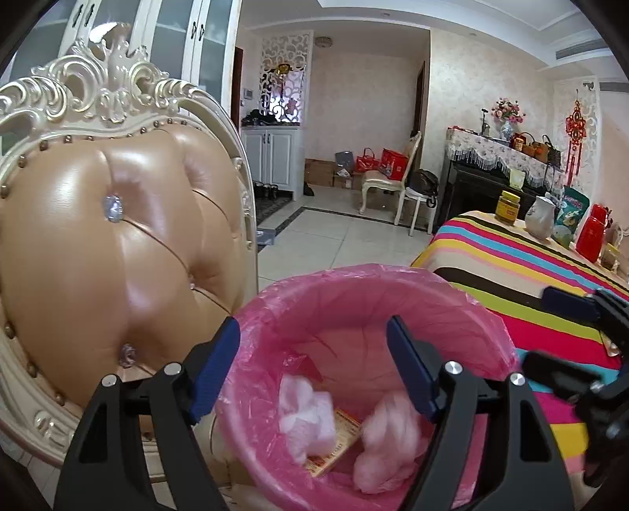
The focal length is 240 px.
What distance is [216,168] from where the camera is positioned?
0.326 meters

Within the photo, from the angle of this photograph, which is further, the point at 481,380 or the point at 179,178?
the point at 179,178

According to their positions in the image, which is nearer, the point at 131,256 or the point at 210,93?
the point at 131,256

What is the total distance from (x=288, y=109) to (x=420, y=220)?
2.240m

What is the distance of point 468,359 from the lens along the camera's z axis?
178 mm

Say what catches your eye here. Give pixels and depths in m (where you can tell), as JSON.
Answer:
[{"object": "jug", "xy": [541, 222]}, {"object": "small orange carton", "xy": [339, 440], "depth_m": 0.228}, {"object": "white tissue wad", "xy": [306, 420]}, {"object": "striped cloth", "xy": [530, 271]}, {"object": "pink liner", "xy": [376, 287], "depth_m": 0.244}, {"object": "blurred pale paper bag", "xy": [387, 436], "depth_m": 0.201}]

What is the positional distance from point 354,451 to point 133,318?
277 mm

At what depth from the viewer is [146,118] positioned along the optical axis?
0.732 feet

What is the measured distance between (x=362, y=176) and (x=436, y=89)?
183.7 centimetres

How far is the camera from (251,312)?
0.188 metres

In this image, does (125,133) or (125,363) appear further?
(125,133)

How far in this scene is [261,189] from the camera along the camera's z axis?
3185 mm

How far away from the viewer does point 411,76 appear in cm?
273.4

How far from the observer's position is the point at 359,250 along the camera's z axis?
2.066 metres

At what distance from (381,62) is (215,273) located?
4149 millimetres

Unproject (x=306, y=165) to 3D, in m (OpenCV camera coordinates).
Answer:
(-0.117, -1.576, 3.915)

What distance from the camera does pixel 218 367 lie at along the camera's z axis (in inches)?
3.27

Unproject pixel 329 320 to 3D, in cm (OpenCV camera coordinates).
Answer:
(1.7, 6.6, 25.2)
